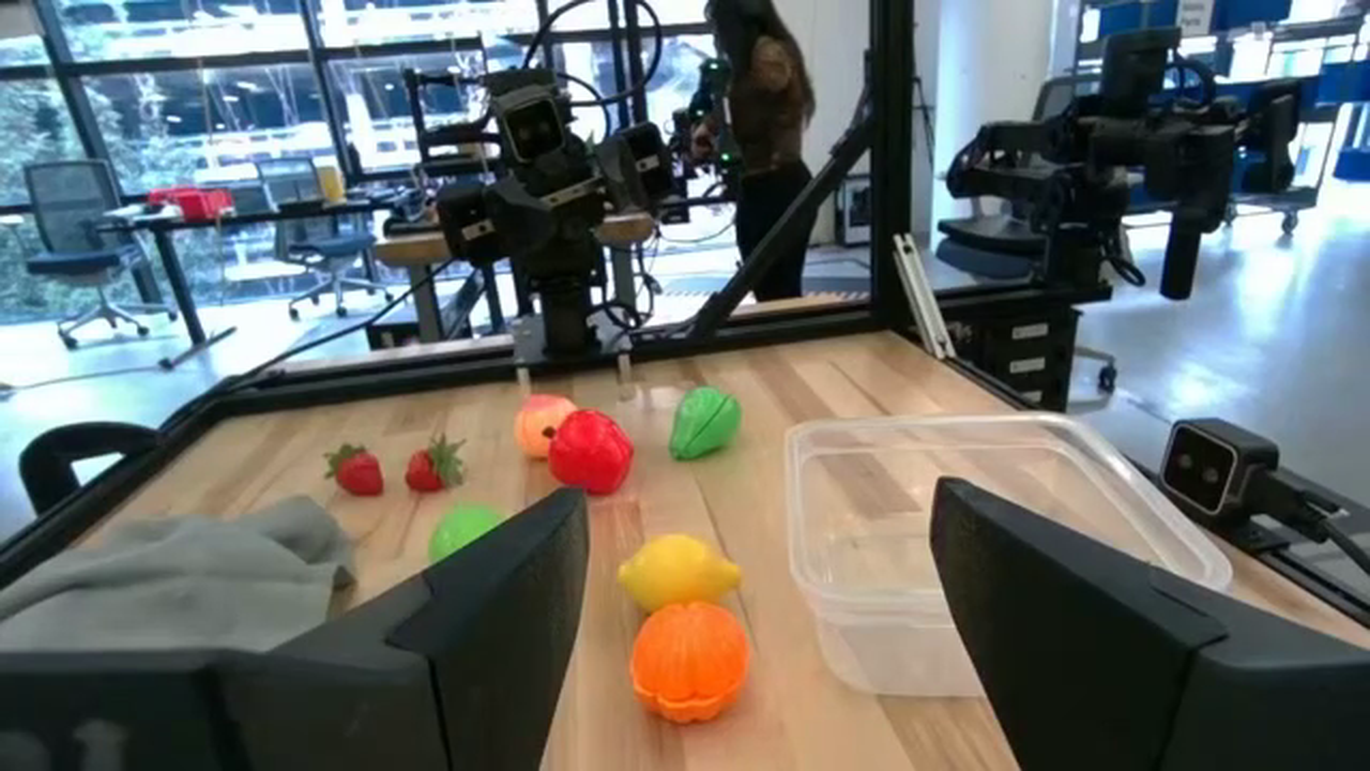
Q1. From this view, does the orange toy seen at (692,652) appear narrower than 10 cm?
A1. Yes.

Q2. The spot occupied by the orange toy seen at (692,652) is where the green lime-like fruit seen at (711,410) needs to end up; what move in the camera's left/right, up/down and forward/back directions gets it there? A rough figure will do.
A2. Left by 1 cm / down by 10 cm / back by 23 cm.

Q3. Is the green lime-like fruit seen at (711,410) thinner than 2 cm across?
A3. No.

